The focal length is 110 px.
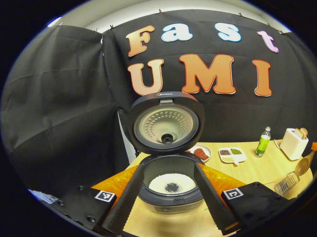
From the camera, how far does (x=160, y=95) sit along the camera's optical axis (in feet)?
0.867

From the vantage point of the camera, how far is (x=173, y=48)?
0.626 m

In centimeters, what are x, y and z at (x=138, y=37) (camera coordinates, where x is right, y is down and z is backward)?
(-18.4, -78.4, -70.6)

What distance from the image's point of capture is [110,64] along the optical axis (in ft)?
2.909

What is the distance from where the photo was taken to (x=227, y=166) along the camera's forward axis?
0.405 m

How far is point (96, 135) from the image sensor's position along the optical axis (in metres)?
0.785

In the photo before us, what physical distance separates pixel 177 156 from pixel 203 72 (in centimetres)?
57.0

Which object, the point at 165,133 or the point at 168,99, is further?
the point at 165,133

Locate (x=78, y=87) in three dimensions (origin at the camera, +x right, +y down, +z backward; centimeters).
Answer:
(-59.3, -25.6, -63.3)

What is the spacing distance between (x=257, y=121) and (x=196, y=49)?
67.8 centimetres

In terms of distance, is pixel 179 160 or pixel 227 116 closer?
pixel 179 160

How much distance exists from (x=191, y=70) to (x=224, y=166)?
657 mm

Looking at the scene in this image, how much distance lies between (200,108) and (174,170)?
0.966 feet

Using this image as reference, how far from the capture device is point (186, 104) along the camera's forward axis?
265 mm

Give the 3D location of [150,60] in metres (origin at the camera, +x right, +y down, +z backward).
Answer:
(-0.062, -0.499, -0.734)

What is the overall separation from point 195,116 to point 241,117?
0.527 m

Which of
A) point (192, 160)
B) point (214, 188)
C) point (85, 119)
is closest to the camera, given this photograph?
point (214, 188)

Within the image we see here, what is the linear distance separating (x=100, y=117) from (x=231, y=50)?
1115mm

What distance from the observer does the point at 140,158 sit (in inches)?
24.70

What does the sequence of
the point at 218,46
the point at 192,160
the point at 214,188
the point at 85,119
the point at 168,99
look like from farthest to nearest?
the point at 85,119 → the point at 218,46 → the point at 192,160 → the point at 168,99 → the point at 214,188

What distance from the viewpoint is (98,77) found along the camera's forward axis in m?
0.830

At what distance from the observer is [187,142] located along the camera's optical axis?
36.2 centimetres
